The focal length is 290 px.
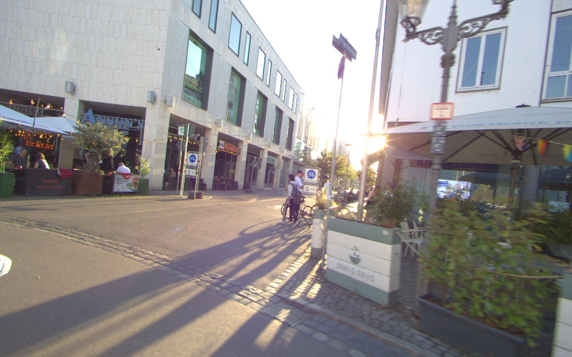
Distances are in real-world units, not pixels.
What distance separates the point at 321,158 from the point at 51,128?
54.3 meters

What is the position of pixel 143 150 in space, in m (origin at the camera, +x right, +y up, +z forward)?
(-7.61, 1.81, 15.58)

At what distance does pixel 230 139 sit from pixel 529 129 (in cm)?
2341

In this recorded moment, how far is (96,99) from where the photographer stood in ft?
51.5

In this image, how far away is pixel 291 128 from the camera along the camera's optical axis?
132 ft

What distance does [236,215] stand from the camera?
10678 mm

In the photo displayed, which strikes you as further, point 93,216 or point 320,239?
point 93,216

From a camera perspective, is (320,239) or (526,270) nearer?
(526,270)

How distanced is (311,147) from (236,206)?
55716mm

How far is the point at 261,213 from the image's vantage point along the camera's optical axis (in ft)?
39.8

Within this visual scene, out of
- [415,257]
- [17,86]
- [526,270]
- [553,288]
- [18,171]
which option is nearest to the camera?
[526,270]

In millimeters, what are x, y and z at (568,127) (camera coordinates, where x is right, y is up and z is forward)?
(3548, 721, 3707)

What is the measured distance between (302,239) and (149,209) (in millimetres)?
5216

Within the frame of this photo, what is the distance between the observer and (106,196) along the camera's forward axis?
1163 cm

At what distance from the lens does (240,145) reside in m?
25.8

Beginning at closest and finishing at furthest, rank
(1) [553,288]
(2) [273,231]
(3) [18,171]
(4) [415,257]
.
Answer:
(1) [553,288] → (4) [415,257] → (2) [273,231] → (3) [18,171]

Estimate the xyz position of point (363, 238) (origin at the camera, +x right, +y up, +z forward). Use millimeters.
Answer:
(1078, -709, 4180)

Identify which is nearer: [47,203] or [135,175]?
[47,203]

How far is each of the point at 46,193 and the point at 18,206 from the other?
220 centimetres

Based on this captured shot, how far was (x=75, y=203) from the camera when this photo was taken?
359 inches

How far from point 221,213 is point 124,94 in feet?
31.7

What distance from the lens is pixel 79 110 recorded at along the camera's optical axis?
1577 cm

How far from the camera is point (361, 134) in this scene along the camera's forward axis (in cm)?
582
